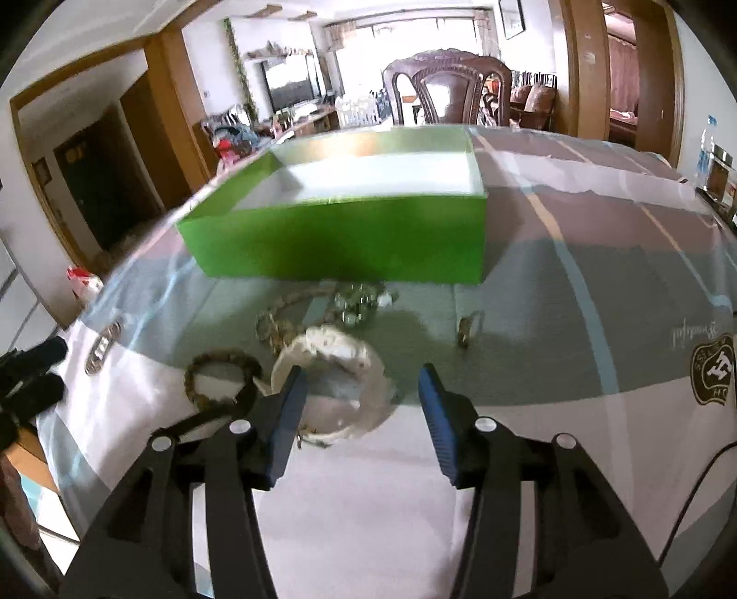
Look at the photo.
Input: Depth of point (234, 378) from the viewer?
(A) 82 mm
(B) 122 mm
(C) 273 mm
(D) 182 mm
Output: D
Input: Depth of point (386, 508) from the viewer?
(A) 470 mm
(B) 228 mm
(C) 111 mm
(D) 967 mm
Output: C
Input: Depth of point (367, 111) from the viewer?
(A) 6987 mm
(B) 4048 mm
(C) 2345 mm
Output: B
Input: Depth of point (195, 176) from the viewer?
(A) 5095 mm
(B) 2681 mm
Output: B
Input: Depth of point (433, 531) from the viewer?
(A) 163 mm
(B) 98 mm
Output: B
